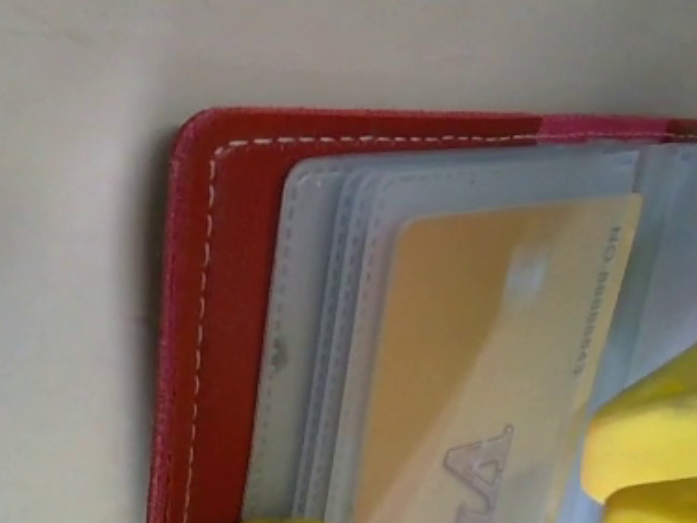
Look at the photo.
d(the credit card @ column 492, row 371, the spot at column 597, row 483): 3.7 cm.
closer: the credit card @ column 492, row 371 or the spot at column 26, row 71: The spot at column 26, row 71.
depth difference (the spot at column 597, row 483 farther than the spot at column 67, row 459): 5.4 cm.
